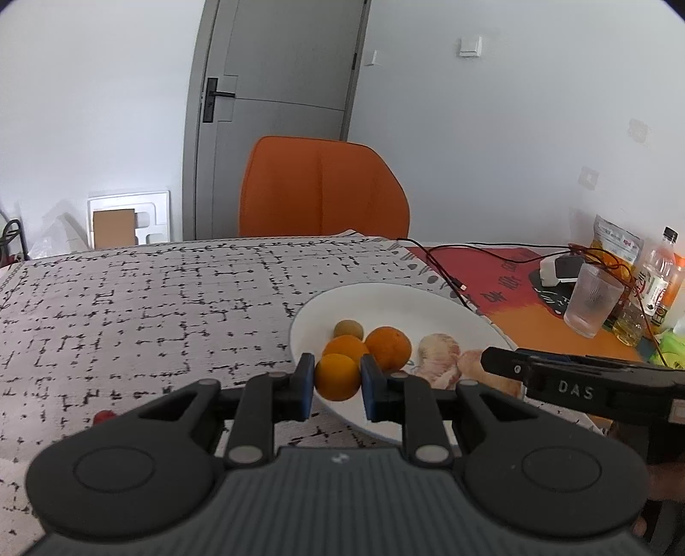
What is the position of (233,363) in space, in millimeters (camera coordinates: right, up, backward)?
(-89, -66, -254)

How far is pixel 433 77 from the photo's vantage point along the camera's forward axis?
103.8 centimetres

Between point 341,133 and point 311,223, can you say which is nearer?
point 311,223

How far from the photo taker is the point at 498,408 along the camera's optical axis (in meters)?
0.079

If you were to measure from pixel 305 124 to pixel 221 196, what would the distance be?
59.7cm

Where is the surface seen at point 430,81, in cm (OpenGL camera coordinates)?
(36.7, 83.0, -106.0)

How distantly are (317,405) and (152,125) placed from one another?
5.271 feet

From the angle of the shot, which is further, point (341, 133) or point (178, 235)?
point (341, 133)

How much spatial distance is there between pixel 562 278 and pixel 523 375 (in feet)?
1.686

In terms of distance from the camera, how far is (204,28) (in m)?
1.060

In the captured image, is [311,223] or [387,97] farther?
[387,97]

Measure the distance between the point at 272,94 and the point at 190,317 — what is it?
1520 mm

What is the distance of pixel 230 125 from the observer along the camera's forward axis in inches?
55.17

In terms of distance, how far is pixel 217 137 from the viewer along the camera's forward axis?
140.2 centimetres

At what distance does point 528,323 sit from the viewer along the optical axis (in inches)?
16.36

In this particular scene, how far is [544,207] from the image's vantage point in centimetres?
74.7

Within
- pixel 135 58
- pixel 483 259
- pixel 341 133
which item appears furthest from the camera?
pixel 341 133

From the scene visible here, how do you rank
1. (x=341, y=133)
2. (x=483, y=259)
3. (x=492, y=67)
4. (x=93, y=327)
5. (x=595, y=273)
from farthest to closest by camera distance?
(x=341, y=133) → (x=492, y=67) → (x=483, y=259) → (x=595, y=273) → (x=93, y=327)

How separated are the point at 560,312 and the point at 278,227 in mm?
611

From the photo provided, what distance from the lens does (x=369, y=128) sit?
4.898 ft

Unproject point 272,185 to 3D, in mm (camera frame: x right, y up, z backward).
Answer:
(-151, 227, -688)

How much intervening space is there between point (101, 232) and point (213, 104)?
2.826 feet

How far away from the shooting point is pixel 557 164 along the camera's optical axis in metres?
0.680
